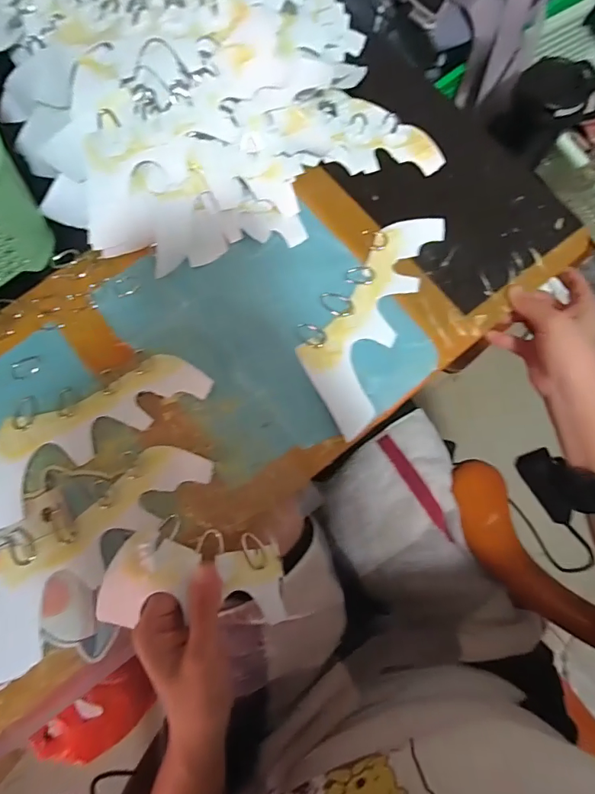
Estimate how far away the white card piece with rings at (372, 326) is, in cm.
42.7
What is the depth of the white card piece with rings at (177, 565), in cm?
33.0
